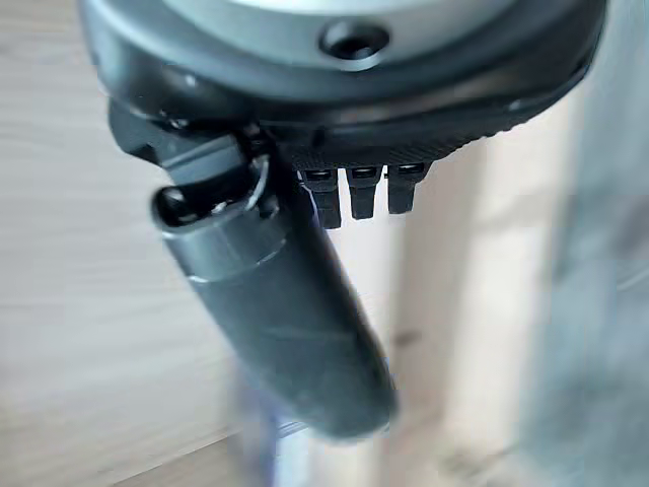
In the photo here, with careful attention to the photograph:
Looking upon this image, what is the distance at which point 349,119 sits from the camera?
5.3 centimetres

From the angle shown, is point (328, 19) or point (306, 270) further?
point (306, 270)

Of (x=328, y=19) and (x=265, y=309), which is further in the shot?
(x=265, y=309)

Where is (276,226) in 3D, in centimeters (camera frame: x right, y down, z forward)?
(-1.0, -0.6, 6.6)

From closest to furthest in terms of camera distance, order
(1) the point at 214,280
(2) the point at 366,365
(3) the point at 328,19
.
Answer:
1. (3) the point at 328,19
2. (1) the point at 214,280
3. (2) the point at 366,365

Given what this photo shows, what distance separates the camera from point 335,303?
8.1cm

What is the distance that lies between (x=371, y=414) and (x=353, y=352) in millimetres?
29

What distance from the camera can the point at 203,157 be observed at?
2.33 inches

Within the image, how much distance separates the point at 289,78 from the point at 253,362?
0.220ft

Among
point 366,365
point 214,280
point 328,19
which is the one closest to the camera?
point 328,19

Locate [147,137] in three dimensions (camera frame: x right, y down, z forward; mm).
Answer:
(-34, -22, 59)

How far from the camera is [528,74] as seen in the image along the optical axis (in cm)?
4.7

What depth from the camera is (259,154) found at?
6.2 centimetres

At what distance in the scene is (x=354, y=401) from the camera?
0.099m

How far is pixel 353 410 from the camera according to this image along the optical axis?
10.0 centimetres

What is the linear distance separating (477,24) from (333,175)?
0.225 feet

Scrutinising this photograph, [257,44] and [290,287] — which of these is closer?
[257,44]

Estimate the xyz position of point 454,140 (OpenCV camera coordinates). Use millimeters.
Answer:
(27, -23, 63)

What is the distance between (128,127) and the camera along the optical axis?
0.059 meters

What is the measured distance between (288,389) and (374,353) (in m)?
0.029

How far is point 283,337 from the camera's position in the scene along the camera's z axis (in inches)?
3.08

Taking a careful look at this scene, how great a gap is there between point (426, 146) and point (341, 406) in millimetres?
80

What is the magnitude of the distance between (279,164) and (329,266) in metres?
0.028
